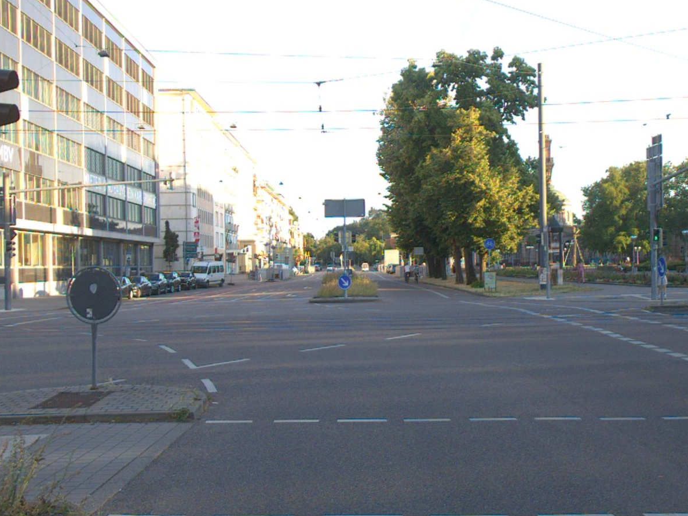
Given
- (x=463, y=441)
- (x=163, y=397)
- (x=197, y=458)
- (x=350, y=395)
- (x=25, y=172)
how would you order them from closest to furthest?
1. (x=197, y=458)
2. (x=463, y=441)
3. (x=163, y=397)
4. (x=350, y=395)
5. (x=25, y=172)

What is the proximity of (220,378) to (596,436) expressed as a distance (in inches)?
249

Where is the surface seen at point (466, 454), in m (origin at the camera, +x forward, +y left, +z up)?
(7.99, -1.05, -1.61)

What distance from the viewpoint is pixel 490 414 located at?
10.1 m

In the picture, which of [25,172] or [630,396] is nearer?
[630,396]

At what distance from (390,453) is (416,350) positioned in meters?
9.20

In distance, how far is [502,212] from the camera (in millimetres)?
58184

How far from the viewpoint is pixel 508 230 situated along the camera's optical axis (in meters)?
57.6

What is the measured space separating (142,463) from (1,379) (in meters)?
7.51

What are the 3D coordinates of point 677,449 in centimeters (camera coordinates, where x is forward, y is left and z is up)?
(817, -295, -161)

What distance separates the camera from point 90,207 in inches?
2968

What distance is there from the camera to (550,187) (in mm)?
62523

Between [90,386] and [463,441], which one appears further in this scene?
[90,386]

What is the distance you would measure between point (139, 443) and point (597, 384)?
6.74m

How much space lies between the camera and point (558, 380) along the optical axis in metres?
13.2

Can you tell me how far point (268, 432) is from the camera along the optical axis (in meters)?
9.26

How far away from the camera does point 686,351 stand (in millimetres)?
16366

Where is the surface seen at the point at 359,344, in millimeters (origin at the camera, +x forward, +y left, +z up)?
(18426, -303, -1627)

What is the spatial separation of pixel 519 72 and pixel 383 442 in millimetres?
60908

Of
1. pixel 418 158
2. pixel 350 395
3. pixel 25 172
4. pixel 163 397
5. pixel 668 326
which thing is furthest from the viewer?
pixel 418 158

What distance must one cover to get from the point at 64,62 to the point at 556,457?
67.8 meters

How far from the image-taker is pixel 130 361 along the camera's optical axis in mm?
16438

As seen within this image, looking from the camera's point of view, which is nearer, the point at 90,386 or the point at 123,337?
the point at 90,386
